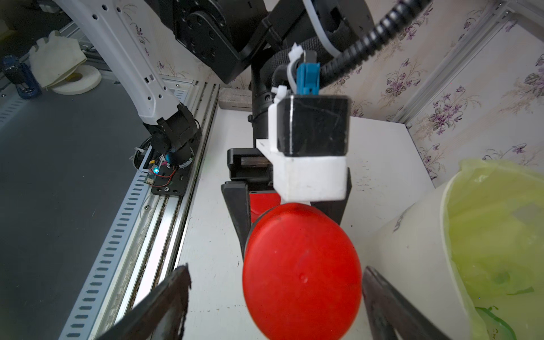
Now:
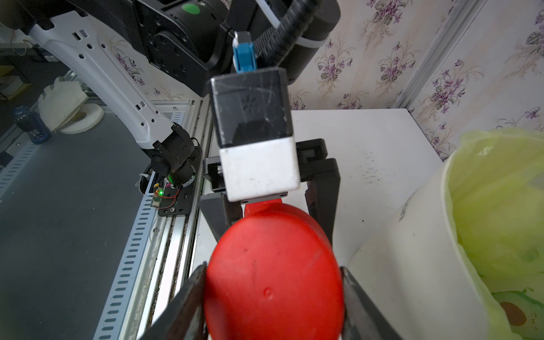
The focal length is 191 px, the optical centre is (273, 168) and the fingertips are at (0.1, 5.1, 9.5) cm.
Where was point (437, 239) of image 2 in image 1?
[431, 255]
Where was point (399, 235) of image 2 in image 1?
[392, 245]
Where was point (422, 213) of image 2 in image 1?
[419, 228]
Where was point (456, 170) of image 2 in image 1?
[453, 192]
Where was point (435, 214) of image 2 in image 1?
[433, 231]
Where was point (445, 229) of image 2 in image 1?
[441, 247]
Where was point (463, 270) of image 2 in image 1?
[454, 286]
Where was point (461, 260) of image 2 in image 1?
[453, 276]
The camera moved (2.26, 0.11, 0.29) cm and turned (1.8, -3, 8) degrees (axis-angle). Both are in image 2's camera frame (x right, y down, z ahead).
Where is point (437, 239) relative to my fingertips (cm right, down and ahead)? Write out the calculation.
Same point in image 1: (431, 255)
Lens distortion: small
Without the rotation = (431, 255) rotated by (-1.8, 3, -8) degrees = (463, 242)
Parallax in x = 463 - 437 = 26 px
Pixels from centre = 463 - 273 = 190 px
Depth = (focal length * move right - pixels from centre * move ahead) / parallax = (191 * 2.26 - 190 * 0.29) / 26 = (431.66 - 55.1) / 26 = 376.56 / 26 = 14.5 cm
Right of the camera ≈ 12.4 cm
Down from the camera ≈ 5.0 cm
From the fingertips = (right, down, depth) - fingertips = (12.4, 5.0, 14.5) - (0.1, 5.1, 9.5) = (12.3, -0.1, 5.0) cm
Is that point where the fingertips would close? no
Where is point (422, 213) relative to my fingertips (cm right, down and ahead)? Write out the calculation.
Same point in image 1: (419, 228)
Lens distortion: small
Without the rotation = (419, 228) rotated by (-1.8, 3, -8) degrees = (445, 215)
Parallax in x = 445 - 422 = 23 px
Pixels from centre = 445 - 273 = 172 px
Depth = (focal length * move right - pixels from centre * move ahead) / parallax = (191 * 2.26 - 172 * 0.29) / 23 = (431.66 - 49.88) / 23 = 381.78 / 23 = 16.6 cm
Right of the camera ≈ 13.0 cm
Down from the camera ≈ 3.6 cm
From the fingertips = (right, down, depth) - fingertips = (13.0, 3.6, 16.6) - (0.1, 5.1, 9.5) = (12.9, -1.5, 7.1) cm
Is that point where the fingertips would close? no
